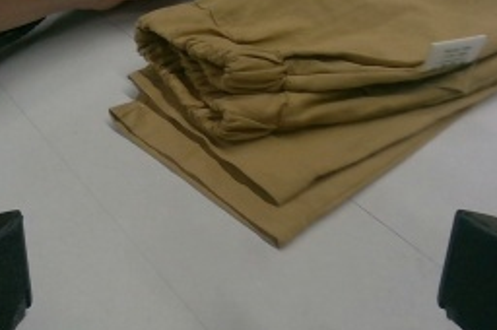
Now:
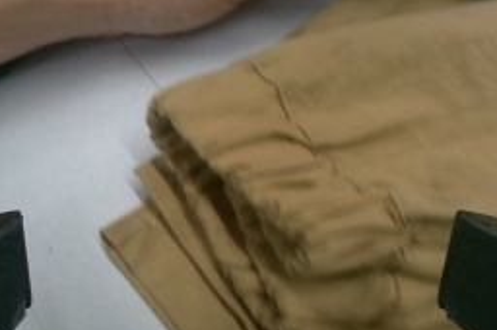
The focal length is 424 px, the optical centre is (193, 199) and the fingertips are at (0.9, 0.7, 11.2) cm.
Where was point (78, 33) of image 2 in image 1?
out of view
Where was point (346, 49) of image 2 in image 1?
out of view
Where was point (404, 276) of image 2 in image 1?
[290, 91]
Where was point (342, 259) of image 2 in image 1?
[249, 71]
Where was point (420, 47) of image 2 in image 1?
out of view
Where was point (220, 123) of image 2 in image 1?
[178, 25]
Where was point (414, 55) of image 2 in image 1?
out of view
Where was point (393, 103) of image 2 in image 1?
[281, 21]
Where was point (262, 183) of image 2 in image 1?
[202, 44]
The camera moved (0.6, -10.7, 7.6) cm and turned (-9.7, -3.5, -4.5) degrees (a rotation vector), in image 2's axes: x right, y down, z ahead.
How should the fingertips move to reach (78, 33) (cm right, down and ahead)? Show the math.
Match in image 1: out of view, so can't triangulate
Depth ≈ 18.5 cm
Right of the camera = (x − centre x) × depth / focal length = (78 − 193) × 18.5 / 424 = -5.0 cm
Down from the camera = (y − centre y) × depth / focal length = (33 − 199) × 18.5 / 424 = -7.2 cm
From the fingertips = (right, down, depth) − fingertips = (-5.0, -7.2, 18.5) − (0.9, 0.7, 11.2) = (-5.9, -7.9, 7.3) cm
Would the fingertips close on that exact spot? no
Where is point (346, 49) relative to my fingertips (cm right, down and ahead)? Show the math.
Match in image 1: out of view, so can't triangulate
Depth ≈ 14.7 cm
Right of the camera = (x − centre x) × depth / focal length = (346 − 193) × 14.7 / 424 = 5.3 cm
Down from the camera = (y − centre y) × depth / focal length = (49 − 199) × 14.7 / 424 = -5.2 cm
From the fingertips = (right, down, depth) − fingertips = (5.3, -5.2, 14.7) − (0.9, 0.7, 11.2) = (4.4, -5.9, 3.5) cm
Would the fingertips close on that exact spot? no
